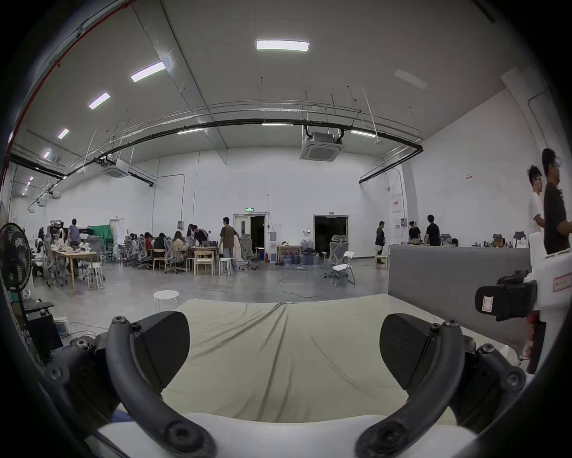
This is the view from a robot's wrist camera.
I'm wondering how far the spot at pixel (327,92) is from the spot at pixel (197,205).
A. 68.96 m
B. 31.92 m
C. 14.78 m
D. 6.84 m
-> D. 6.84 m
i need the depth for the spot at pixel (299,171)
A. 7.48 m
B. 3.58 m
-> A. 7.48 m
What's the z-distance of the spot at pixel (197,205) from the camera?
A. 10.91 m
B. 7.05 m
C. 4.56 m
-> B. 7.05 m
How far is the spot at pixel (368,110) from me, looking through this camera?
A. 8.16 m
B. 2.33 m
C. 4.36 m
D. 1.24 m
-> C. 4.36 m
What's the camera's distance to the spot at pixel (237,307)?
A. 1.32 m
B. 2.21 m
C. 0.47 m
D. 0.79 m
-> A. 1.32 m
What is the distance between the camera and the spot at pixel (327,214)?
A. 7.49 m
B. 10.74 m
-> A. 7.49 m
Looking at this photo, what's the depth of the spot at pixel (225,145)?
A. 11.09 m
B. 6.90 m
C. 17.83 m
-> B. 6.90 m
